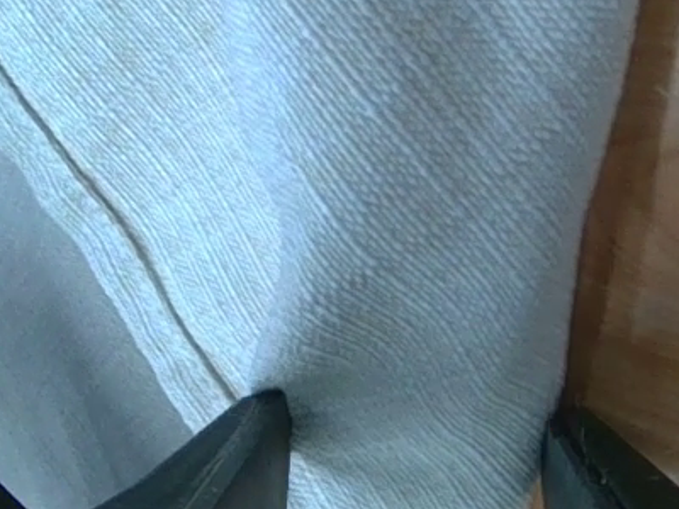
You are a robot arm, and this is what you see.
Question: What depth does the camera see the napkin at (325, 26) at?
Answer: 13.2 centimeters.

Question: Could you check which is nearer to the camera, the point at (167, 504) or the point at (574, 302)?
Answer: The point at (167, 504).

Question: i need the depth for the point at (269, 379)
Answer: 15.5 centimeters.

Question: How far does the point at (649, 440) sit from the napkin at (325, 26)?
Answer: 6.7 centimeters.

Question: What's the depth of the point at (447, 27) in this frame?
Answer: 12.5 centimeters.

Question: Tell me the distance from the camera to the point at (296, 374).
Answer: 15.2 centimeters.

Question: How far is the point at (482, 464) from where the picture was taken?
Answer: 14.7 centimeters.

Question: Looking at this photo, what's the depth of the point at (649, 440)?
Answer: 14.0 centimeters.

